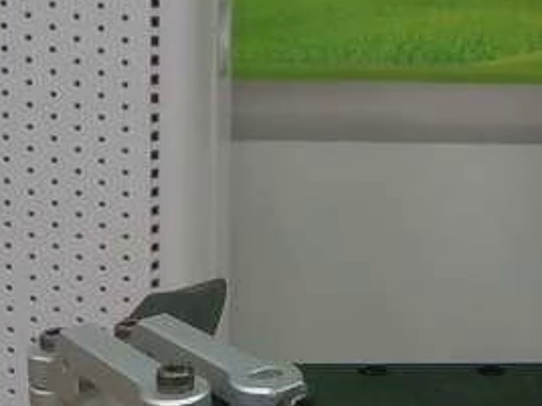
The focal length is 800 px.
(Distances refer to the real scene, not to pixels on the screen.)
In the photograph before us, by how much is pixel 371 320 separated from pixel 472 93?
357 millimetres

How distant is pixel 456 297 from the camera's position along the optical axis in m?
1.152

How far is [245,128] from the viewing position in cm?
111.3

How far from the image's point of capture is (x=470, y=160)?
110.4 cm

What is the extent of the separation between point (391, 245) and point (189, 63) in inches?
24.09

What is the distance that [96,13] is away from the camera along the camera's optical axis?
1.885 feet

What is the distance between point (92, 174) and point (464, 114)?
0.638m

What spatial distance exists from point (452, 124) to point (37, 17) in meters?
0.664

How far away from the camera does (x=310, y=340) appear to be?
1183mm

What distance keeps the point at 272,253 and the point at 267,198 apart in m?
0.079

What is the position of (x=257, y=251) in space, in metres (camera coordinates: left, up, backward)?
(0.015, -0.067, -1.157)

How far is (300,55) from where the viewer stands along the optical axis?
1.088m

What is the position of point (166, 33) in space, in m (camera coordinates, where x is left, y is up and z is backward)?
(0.075, 0.124, -0.584)

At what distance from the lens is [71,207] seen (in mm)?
607

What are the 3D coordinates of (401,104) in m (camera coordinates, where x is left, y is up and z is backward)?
(-0.182, 0.137, -1.093)

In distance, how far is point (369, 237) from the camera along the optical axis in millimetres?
1141

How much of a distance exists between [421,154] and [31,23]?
65.4cm

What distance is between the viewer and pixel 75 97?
58.9 cm
